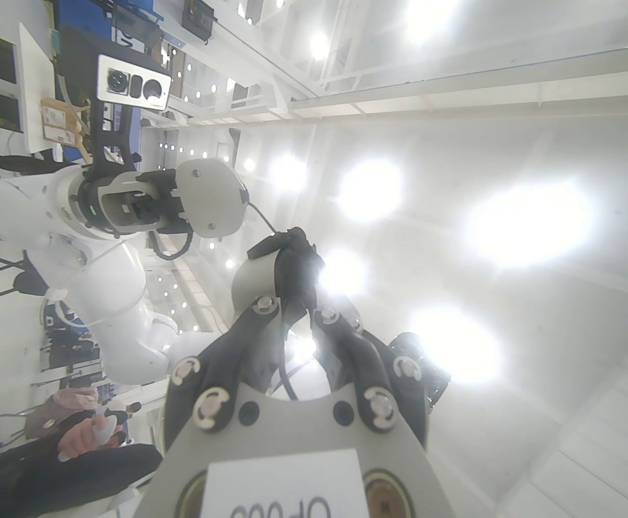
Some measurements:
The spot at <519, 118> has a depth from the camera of 142 inches.
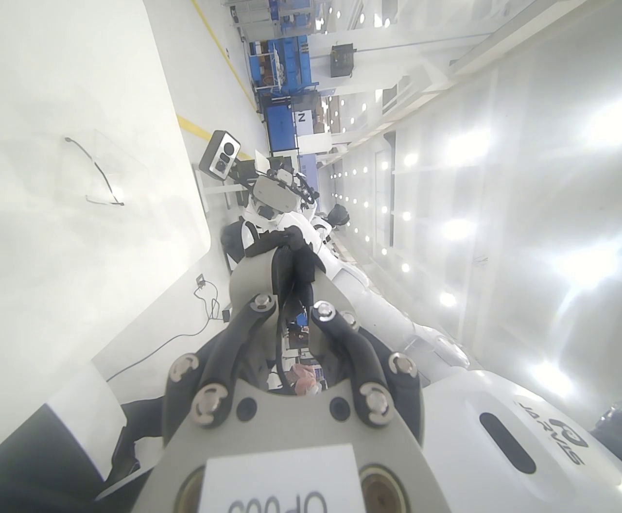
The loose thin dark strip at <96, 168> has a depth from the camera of 12 inches.
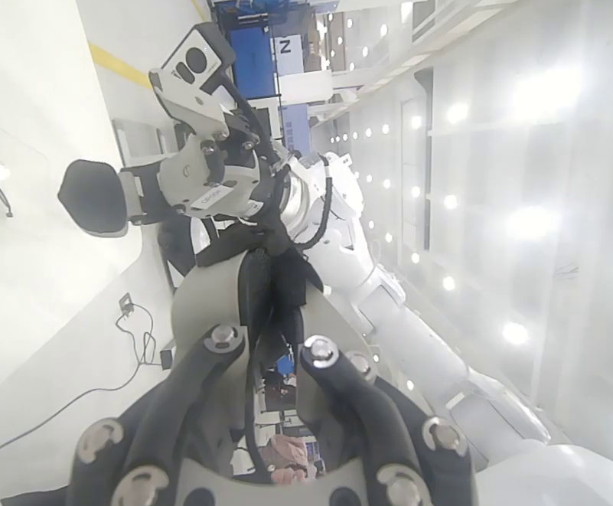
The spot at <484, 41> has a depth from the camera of 201 inches.
